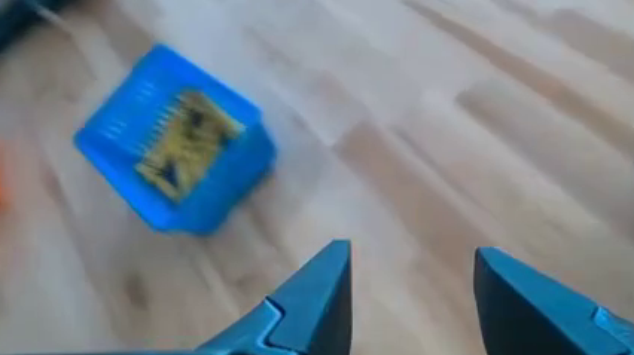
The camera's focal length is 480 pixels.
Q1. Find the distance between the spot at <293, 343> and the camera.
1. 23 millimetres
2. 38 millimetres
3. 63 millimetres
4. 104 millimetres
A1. 3

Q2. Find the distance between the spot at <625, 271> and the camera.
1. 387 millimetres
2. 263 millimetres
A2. 2

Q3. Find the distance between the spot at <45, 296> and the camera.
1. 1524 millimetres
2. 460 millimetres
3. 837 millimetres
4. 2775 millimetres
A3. 2

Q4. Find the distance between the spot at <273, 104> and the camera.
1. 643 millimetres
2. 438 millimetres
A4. 2

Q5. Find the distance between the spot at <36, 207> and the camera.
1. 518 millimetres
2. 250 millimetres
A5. 1

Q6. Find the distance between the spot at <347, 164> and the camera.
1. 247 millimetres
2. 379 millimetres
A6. 2

